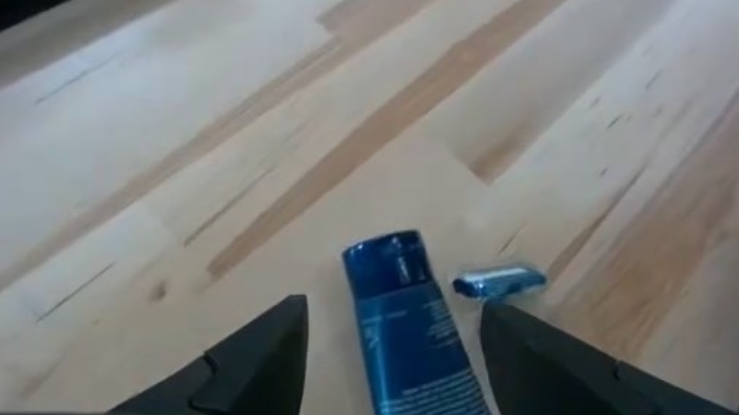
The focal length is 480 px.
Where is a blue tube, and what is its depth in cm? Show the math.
Pixel: (412, 373)
Edge pixels: (373, 400), (470, 362)
Apparent size = √((470 − 373)² + (400 − 362)²) = 104 px
True size ≈ 3.4 cm
Depth = focal length × true size ÷ apparent size = 480 × 3.4 ÷ 104 = 15.7 cm
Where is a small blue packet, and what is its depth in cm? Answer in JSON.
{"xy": [497, 282], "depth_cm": 17.7}
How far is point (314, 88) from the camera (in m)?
0.210
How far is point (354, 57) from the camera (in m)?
0.220
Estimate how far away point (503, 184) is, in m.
0.209
